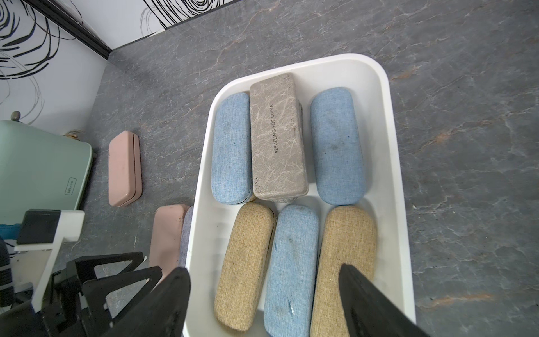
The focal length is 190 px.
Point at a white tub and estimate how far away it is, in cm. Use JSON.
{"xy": [391, 175], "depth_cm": 19.0}
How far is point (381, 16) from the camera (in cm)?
31.5
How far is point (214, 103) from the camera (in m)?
0.306
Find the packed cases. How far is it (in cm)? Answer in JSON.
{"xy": [280, 137], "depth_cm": 24.4}
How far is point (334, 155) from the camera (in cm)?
24.9
